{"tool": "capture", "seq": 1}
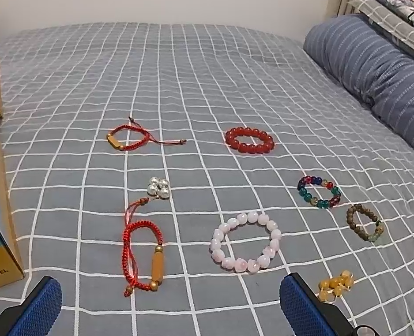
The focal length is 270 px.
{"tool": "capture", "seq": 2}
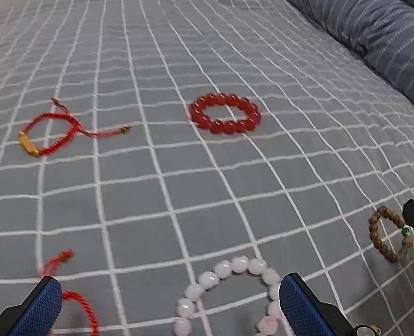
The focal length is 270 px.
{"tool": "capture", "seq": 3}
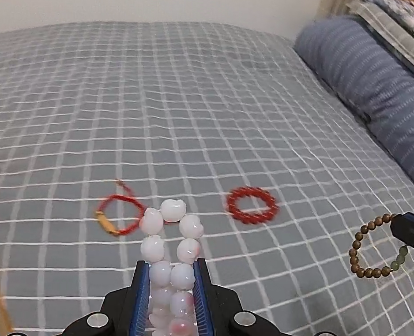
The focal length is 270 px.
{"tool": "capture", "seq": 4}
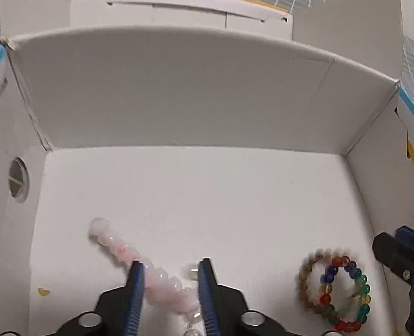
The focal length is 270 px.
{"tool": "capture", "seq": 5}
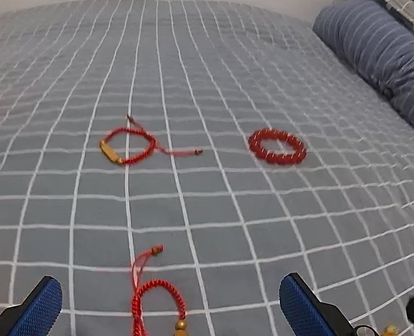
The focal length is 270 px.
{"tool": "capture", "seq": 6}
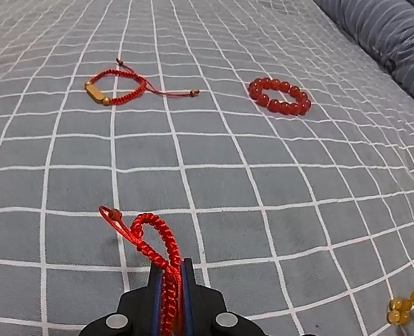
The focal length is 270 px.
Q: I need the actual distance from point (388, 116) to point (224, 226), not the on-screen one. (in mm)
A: 390
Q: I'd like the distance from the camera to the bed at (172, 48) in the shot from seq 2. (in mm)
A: 437
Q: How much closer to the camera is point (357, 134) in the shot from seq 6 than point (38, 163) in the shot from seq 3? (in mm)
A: 81
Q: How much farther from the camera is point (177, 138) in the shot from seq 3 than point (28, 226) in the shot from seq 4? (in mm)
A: 329
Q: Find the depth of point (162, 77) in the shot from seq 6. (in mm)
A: 290
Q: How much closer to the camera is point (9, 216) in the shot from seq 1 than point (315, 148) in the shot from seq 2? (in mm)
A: 61
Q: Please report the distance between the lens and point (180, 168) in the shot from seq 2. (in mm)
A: 225
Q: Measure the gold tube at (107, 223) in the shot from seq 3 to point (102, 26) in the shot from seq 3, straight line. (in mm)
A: 883
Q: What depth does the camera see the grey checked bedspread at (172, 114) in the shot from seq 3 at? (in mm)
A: 564
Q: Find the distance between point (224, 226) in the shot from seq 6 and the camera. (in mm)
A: 173
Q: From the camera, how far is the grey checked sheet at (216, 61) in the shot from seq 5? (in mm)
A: 596
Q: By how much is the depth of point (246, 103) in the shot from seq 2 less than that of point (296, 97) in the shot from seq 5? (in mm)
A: 213
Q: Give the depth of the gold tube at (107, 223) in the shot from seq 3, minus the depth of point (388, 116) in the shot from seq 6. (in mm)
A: -69
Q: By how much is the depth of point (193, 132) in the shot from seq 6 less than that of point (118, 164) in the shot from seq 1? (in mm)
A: 103
